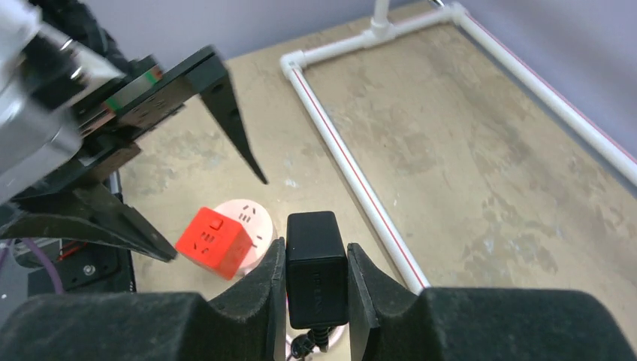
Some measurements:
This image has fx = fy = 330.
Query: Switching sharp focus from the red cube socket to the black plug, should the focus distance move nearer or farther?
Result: nearer
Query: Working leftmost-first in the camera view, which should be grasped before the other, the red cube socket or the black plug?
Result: the red cube socket
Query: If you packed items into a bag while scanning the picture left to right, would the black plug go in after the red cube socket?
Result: yes
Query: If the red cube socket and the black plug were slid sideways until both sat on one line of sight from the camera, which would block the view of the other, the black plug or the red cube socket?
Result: the black plug
